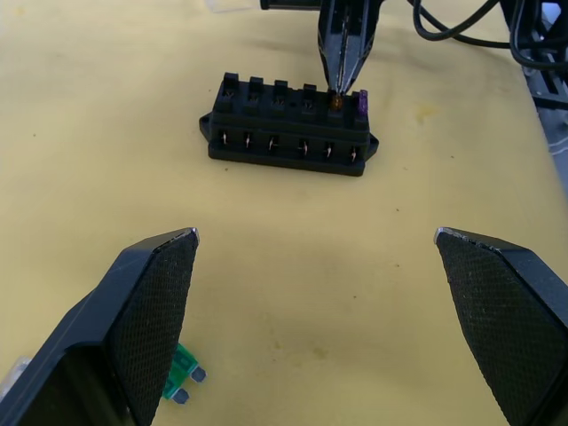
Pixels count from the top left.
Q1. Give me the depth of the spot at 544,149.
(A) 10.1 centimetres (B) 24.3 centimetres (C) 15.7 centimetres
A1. (B)

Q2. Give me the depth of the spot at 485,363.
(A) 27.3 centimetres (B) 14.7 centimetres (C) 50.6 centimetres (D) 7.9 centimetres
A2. (D)

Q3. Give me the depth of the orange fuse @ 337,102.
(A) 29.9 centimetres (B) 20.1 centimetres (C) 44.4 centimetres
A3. (B)

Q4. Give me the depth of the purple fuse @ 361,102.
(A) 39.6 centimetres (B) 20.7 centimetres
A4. (B)

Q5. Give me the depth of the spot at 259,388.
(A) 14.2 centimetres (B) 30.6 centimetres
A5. (A)

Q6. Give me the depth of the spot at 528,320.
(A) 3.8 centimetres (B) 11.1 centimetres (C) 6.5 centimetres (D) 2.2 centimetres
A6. (C)

